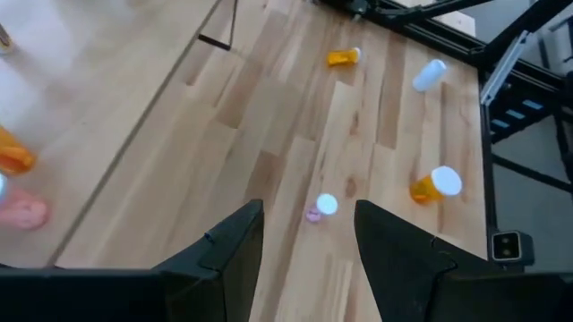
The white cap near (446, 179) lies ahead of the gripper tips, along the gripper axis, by 297 mm.
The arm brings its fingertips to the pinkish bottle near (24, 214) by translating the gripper 199 mm to the left, 49 mm down and 83 mm forward.
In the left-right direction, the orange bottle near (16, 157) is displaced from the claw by 210 mm to the left.
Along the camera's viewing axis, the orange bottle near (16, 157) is 211 mm out.
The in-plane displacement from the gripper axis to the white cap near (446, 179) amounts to 222 mm to the right and 112 mm down.
